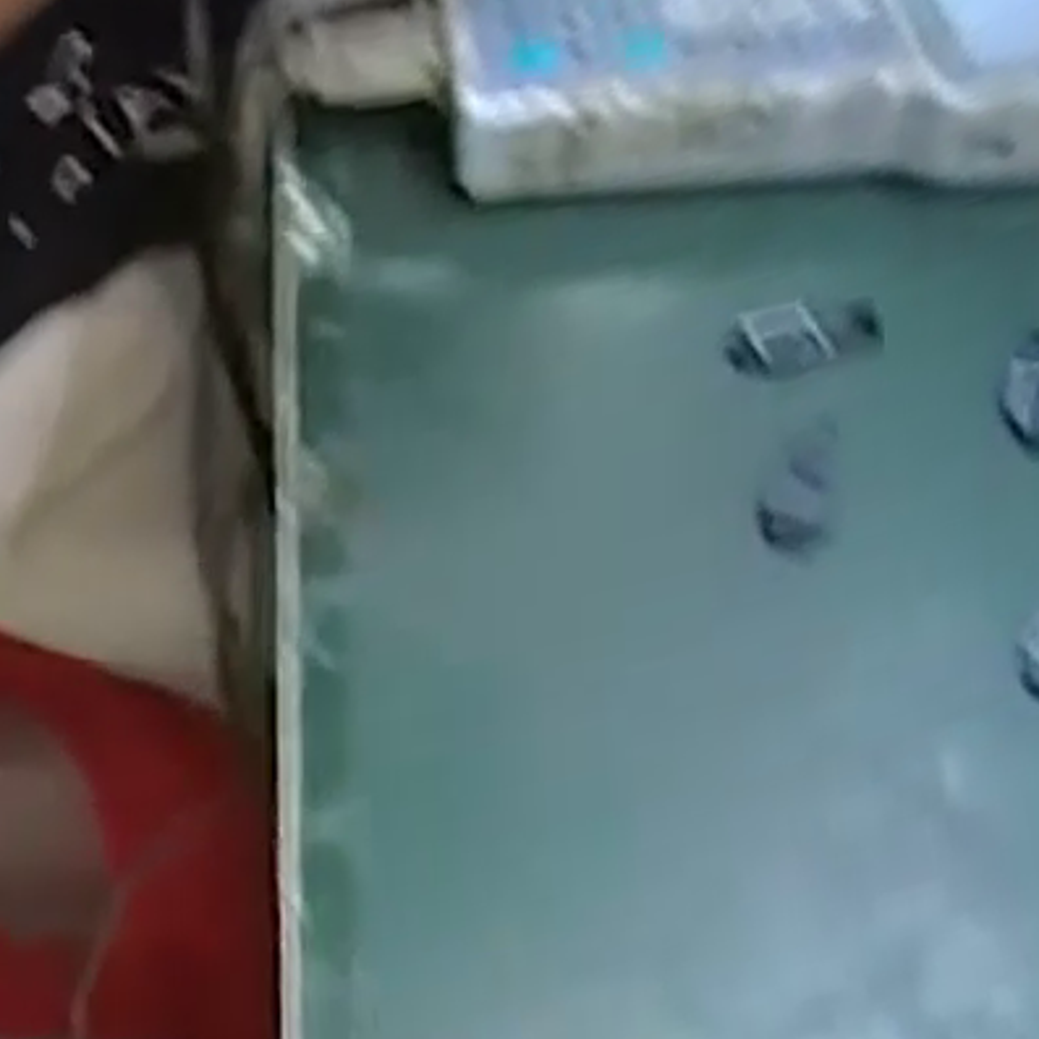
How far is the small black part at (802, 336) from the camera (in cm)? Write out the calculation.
Edges: (724, 356), (880, 317)
True size ≈ 4.0 cm
Size in the image = √((880 − 724)² + (356 − 317)²) = 161 px
Focal length ≈ 1730 px
Depth = focal length × true size / size in the image = 1730 × 4.0 / 161 = 43.0 cm
